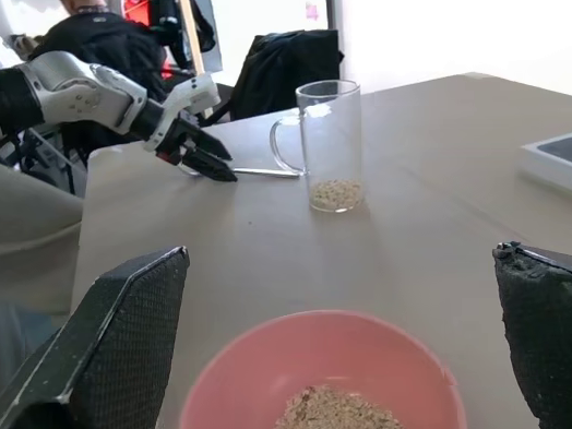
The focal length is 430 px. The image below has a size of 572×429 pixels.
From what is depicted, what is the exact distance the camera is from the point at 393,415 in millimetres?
230

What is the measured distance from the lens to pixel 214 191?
0.532m

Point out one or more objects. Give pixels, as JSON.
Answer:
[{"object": "clear glass mug", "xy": [332, 119]}, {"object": "dark bag", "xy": [284, 64]}, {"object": "seated person", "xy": [87, 22]}]

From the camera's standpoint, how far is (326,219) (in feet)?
1.483

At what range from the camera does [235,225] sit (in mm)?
461

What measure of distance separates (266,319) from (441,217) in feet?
0.690

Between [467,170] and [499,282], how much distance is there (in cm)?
45.3

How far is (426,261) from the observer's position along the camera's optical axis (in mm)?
369

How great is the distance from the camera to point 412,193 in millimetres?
477

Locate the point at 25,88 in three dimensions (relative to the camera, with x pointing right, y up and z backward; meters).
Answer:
(-0.258, 0.124, -0.437)

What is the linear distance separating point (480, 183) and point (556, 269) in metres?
0.439

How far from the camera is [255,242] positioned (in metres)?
0.429

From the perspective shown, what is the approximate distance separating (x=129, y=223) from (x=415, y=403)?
14.42 inches

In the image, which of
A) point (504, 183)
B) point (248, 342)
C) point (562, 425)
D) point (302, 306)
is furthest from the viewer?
point (504, 183)

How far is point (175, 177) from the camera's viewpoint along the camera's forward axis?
582 millimetres

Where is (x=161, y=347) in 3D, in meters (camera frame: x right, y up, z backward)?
(-0.024, -0.025, -0.082)

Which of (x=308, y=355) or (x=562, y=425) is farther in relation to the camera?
(x=308, y=355)

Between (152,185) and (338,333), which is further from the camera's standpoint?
(152,185)
